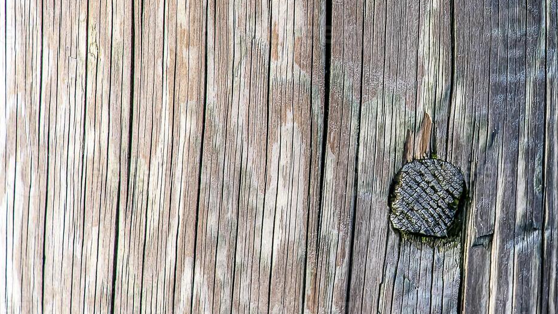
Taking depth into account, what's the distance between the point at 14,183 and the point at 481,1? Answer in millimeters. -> 166 mm.
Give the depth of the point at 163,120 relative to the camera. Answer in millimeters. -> 249 mm.
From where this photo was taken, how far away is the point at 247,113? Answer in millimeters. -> 247 mm.
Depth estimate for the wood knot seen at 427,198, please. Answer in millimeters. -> 244 mm.
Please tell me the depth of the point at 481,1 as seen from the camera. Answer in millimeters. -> 249 mm.
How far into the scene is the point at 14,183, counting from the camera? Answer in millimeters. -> 261 mm.
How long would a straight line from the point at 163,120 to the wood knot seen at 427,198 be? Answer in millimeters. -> 87 mm.
